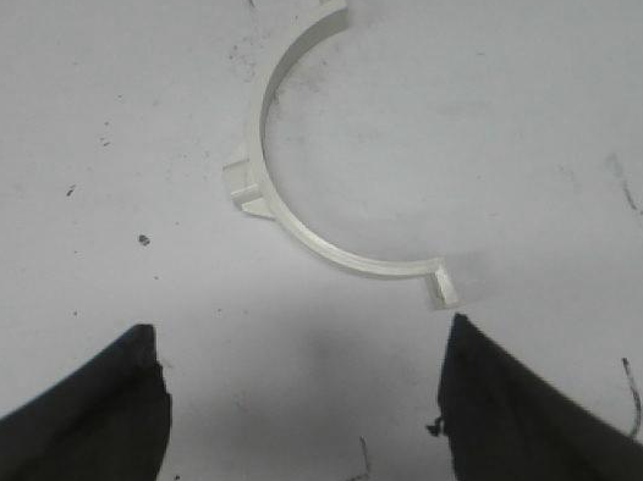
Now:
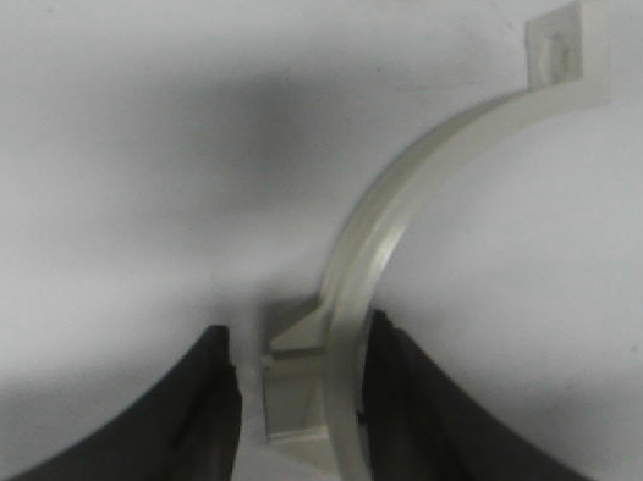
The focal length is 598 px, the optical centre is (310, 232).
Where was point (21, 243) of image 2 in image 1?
[619, 26]
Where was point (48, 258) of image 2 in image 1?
[632, 31]
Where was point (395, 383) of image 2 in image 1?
on the gripper
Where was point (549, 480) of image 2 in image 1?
on the gripper
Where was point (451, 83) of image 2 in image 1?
out of view
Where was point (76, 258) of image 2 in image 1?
out of view
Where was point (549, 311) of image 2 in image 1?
out of view
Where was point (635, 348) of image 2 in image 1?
out of view
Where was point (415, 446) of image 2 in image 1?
on the gripper
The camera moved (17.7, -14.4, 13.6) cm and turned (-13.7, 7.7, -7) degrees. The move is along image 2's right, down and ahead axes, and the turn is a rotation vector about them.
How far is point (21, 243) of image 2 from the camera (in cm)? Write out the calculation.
Same point in image 1: (619, 26)
Lens distortion: small
Without the rotation = (619, 26) rotated by (13.7, -7.7, 7) degrees = (582, -93)
Shift in x = 582 - 21 = 561 px
Pixels from centre = 582 - 310 = 272 px
Depth = (focal length · move right - pixels from centre · move ahead) / shift = (598 · 17.7 - 272 · 13.6) / 561 = (10584.6 - 3699.2) / 561 = 6885.4 / 561 = 12.3 cm
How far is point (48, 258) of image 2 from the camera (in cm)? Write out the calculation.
Same point in image 1: (632, 31)
Lens distortion: small
Without the rotation = (632, 31) rotated by (13.7, -7.7, 7) degrees = (593, -85)
Shift in x = 593 - 48 = 545 px
Pixels from centre = 593 - 310 = 283 px
Depth = (focal length · move right - pixels from centre · move ahead) / shift = (598 · 17.7 - 283 · 13.6) / 545 = (10584.6 - 3848.8) / 545 = 6735.8 / 545 = 12.4 cm
